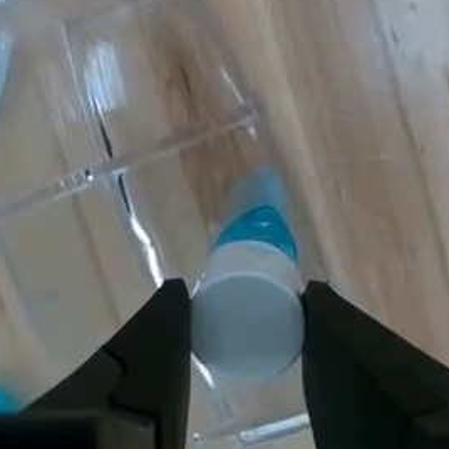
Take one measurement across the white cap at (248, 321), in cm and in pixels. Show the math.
True size ≈ 2.6 cm
Edge pixels: (248, 242), (248, 381)
Apparent size = 381 - 242 = 139 px
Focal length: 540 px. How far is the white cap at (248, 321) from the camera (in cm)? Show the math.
Distance from the camera = focal length × true size / apparent size = 540 × 2.6 / 139 = 10.1 cm
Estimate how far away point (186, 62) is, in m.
0.187
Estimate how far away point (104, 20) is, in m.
0.188
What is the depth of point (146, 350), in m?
0.074
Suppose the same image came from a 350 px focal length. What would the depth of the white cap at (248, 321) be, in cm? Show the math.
Distance from the camera = focal length × true size / apparent size = 350 × 2.6 / 139 = 6.5 cm
